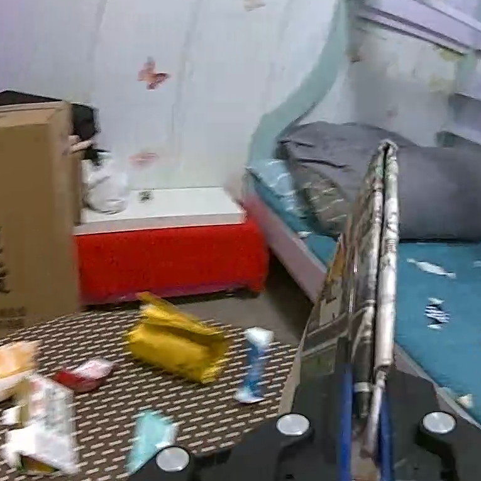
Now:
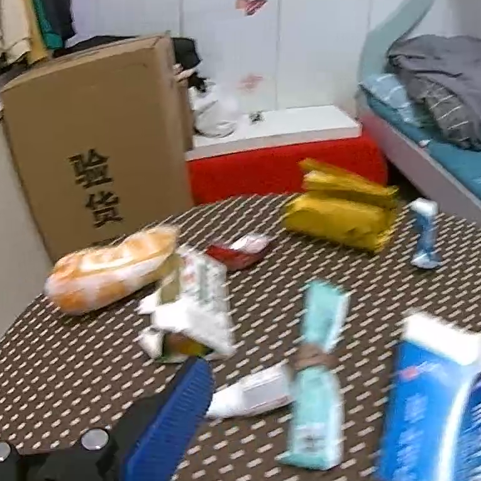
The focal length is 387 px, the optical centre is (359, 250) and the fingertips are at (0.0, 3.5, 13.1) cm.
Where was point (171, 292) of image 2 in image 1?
[24, 415]
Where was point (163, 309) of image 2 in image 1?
[16, 433]
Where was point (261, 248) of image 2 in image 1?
[103, 374]
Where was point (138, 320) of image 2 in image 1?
[2, 429]
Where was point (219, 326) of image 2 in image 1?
[63, 448]
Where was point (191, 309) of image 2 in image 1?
[39, 433]
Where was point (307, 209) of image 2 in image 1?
[143, 340]
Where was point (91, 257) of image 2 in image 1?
out of view
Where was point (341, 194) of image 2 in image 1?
[172, 330]
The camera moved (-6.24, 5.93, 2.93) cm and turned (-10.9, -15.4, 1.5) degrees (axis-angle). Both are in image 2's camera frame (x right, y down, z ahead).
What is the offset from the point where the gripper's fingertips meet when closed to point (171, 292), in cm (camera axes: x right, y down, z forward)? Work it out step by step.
In image 1: (24, 415)
Lens distortion: too large to triangulate
Estimated depth ≈ 24.2 cm
Right of the camera ≈ -12.9 cm
Down from the camera ≈ 2.9 cm
Offset = (right, down, depth) - fingertips = (-12.9, 2.9, 24.2) - (0.0, 3.5, 13.1) = (-12.9, -0.6, 11.1) cm
Between the fingers? no
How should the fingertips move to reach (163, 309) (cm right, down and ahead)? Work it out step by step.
In image 1: (16, 433)
Lens distortion: too large to triangulate
Estimated depth ≈ 22.4 cm
Right of the camera ≈ -12.6 cm
Down from the camera ≈ 3.8 cm
Offset = (right, down, depth) - fingertips = (-12.6, 3.8, 22.4) - (0.0, 3.5, 13.1) = (-12.6, 0.3, 9.3) cm
Between the fingers? no
